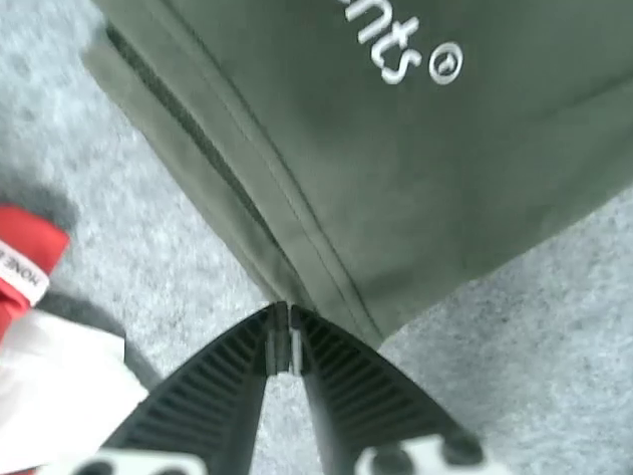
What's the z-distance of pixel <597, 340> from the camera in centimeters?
21.9 centimetres
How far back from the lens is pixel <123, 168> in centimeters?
17.8 centimetres
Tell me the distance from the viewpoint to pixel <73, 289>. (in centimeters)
19.9 centimetres
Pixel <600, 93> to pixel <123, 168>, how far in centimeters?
18.1 centimetres
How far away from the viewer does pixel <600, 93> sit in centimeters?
16.6 centimetres
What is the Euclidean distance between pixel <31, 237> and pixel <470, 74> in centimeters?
16.8 centimetres
